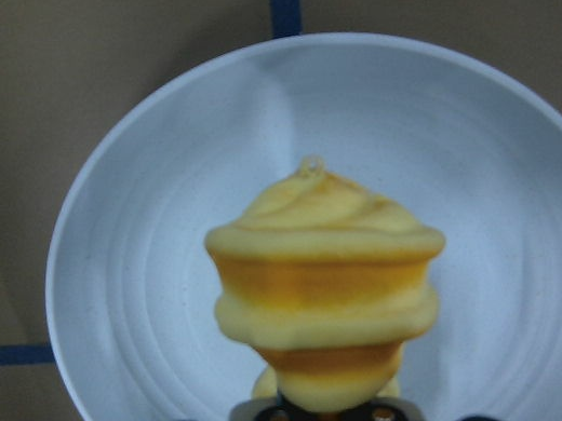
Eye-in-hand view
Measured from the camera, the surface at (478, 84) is 15cm away.
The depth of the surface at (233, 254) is 12cm.
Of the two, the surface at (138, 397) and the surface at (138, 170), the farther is the surface at (138, 397).
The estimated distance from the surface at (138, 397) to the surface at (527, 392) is 15cm.
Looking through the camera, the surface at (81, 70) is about 17cm away.
